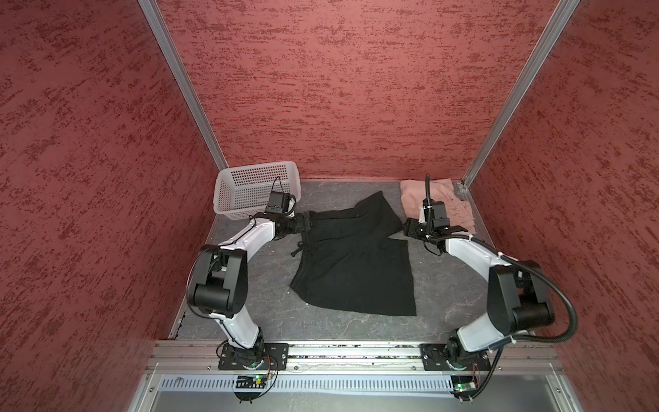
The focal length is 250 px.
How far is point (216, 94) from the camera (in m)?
0.934
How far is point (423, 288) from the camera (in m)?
0.899
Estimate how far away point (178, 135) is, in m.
0.876
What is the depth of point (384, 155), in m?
1.131
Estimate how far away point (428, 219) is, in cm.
75.9
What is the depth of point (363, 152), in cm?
112.6
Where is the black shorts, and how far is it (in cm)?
(353, 257), 94.5 cm
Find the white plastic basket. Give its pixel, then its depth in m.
(241, 191), 1.184 m
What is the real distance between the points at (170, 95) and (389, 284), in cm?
99.8
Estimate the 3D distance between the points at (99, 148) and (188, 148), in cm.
36.4
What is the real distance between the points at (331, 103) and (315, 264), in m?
0.609
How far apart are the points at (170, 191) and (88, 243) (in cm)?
30.6
